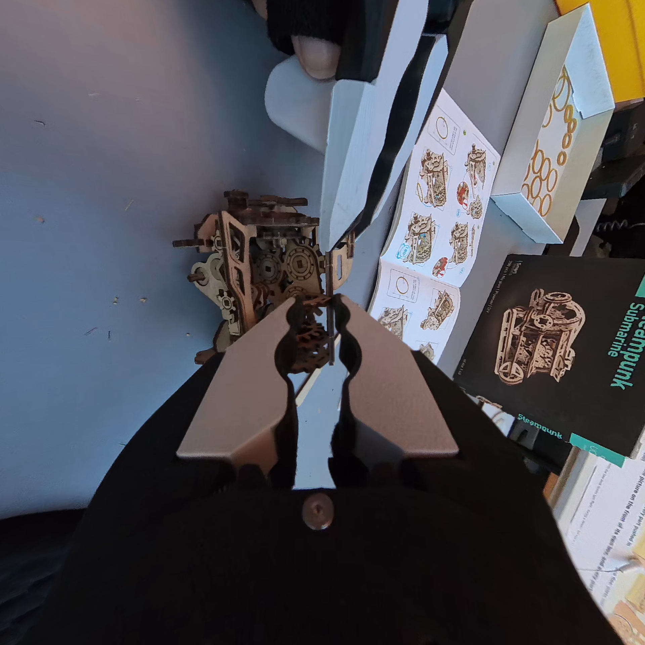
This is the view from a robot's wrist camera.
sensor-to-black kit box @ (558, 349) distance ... 0.299 metres
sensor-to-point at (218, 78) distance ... 0.149 metres
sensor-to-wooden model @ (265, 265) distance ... 0.149 metres
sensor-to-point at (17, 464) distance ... 0.144 metres
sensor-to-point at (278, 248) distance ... 0.147 metres
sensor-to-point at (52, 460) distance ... 0.152 metres
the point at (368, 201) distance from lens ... 0.141 metres
